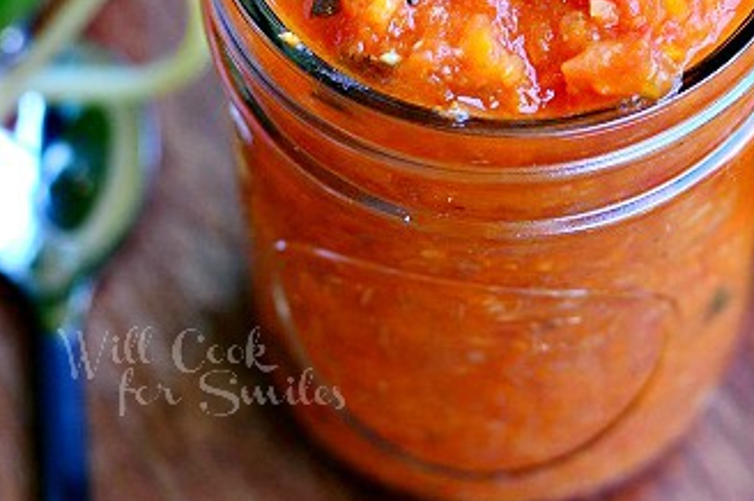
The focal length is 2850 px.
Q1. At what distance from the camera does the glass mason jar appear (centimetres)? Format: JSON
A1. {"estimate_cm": 37.1}

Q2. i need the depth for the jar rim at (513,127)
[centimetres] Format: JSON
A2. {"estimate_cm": 34.9}

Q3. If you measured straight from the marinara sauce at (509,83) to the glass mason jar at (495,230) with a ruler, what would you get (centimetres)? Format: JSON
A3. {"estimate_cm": 2.4}

